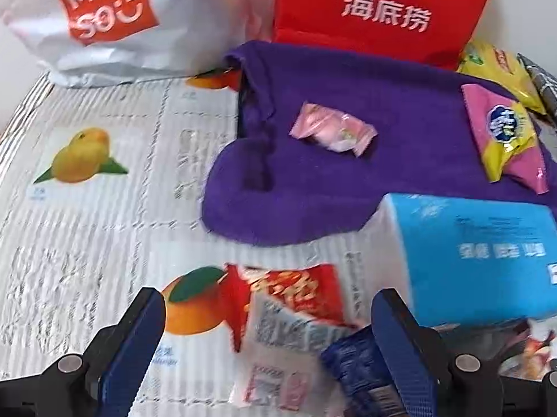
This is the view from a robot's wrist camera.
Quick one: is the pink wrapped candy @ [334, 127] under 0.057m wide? Yes.
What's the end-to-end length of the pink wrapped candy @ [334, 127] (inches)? 2.5in.
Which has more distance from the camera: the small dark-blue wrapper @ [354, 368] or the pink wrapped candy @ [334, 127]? The pink wrapped candy.
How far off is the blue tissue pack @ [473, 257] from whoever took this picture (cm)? 17.7cm.
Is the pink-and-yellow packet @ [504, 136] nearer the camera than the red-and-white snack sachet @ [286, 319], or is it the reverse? The red-and-white snack sachet.
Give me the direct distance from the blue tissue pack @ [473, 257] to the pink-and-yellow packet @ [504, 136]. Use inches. 6.8in.
